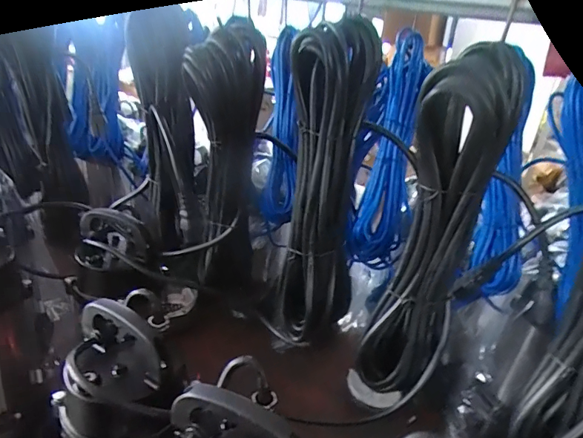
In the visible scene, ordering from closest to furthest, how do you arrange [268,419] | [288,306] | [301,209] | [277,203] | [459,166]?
1. [268,419]
2. [459,166]
3. [301,209]
4. [288,306]
5. [277,203]

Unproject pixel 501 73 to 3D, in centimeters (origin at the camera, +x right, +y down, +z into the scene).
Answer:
(16.4, -11.4, 33.5)

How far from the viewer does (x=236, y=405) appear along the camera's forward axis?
320mm

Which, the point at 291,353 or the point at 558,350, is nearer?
the point at 558,350

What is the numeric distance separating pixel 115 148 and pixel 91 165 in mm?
78

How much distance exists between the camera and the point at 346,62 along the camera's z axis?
392mm

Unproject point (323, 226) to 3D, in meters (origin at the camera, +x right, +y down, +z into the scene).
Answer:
(0.035, 0.008, 0.473)

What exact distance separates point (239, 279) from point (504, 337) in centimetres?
47.1

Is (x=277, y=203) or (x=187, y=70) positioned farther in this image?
(x=277, y=203)

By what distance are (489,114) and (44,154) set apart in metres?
0.805

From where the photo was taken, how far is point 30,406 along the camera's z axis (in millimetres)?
642

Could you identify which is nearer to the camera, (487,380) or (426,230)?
(426,230)

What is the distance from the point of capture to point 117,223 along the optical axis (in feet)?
2.058

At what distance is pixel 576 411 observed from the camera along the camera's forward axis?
1.228ft

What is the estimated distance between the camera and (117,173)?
3.674 feet

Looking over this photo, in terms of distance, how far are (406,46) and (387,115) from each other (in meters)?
0.114

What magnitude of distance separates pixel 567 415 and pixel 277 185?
2.055 feet

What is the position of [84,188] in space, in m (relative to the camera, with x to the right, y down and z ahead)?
(-0.458, -0.067, 0.950)

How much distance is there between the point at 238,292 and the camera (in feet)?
3.260

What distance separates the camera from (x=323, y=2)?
88.2 cm

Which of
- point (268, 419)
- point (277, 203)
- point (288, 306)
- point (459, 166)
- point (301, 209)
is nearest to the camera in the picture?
point (268, 419)

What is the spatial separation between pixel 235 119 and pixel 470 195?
27.5cm

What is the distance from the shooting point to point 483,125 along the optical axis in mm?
343
